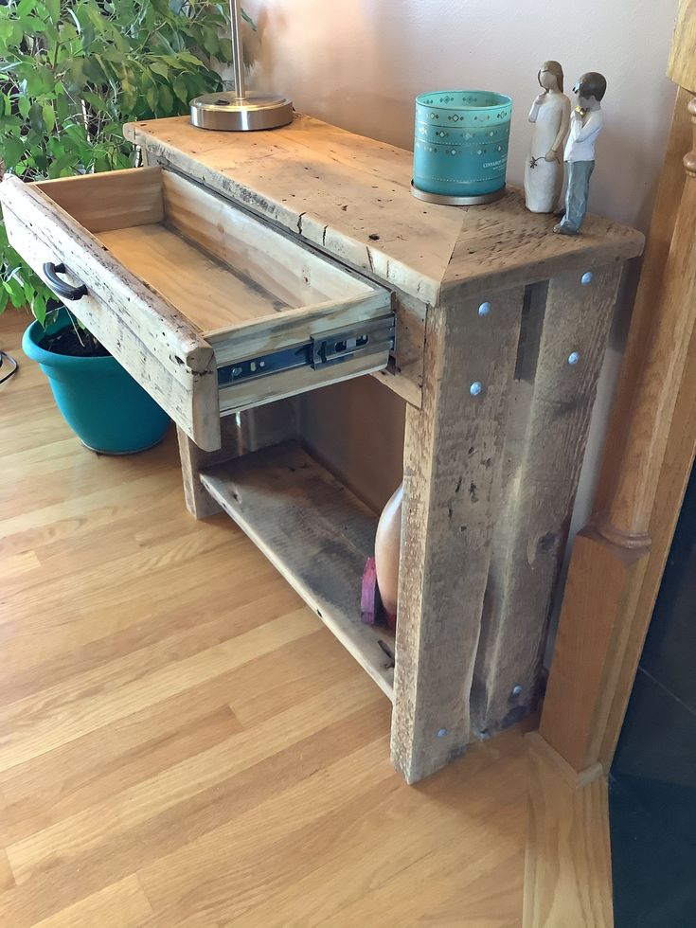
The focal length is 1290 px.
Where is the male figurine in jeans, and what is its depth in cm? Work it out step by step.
Location: (581, 149)
Edges: (570, 234), (593, 71)
Size in the image = √((593 - 570)² + (234 - 71)²) = 165 px
True size ≈ 20.4 cm
Distance from the camera = focal length · true size / size in the image = 1290 · 20.4 / 165 = 159.5 cm
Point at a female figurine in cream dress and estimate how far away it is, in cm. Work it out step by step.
Location: (547, 141)
Edges: (540, 211), (555, 62)
Size in the image = √((555 - 540)² + (211 - 62)²) = 150 px
True size ≈ 19.5 cm
Distance from the camera = focal length · true size / size in the image = 1290 · 19.5 / 150 = 167.7 cm
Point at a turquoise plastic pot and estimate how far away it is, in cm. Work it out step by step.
Location: (98, 397)
Edges: (26, 332), (151, 446)
Size in the image = √((151 - 26)² + (446 - 332)²) = 169 px
True size ≈ 36.3 cm
Distance from the camera = focal length · true size / size in the image = 1290 · 36.3 / 169 = 277.1 cm
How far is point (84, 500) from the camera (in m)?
2.725
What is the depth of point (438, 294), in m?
1.533
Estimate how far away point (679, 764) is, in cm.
185.7
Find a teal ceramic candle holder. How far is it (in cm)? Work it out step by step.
Location: (461, 146)
Edges: (451, 202), (471, 90)
Size in the image = √((471 - 451)² + (202 - 90)²) = 114 px
True size ≈ 15.3 cm
Distance from the camera = focal length · true size / size in the image = 1290 · 15.3 / 114 = 173.1 cm
